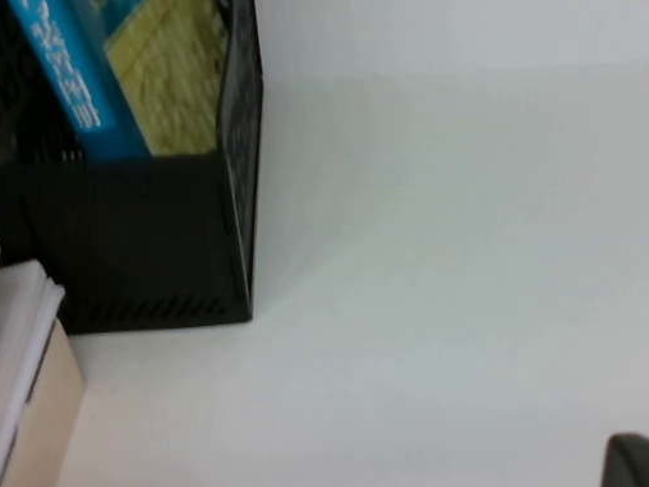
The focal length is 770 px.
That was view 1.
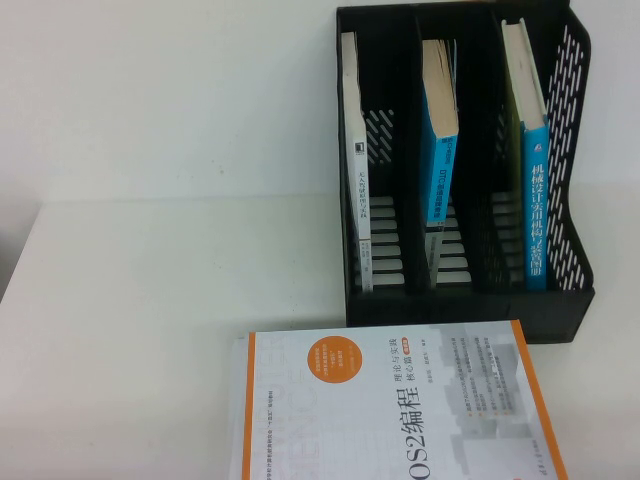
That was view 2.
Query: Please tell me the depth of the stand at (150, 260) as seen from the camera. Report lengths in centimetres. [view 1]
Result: Roughly 35.2 centimeters
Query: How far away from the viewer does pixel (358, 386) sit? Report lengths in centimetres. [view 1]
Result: Roughly 34.2 centimeters
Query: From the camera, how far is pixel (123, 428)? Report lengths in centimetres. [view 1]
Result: Roughly 33.0 centimeters
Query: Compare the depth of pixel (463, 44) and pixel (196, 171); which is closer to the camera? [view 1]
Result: Pixel (196, 171)
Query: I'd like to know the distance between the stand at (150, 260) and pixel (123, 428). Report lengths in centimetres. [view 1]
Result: Roughly 7.5 centimeters
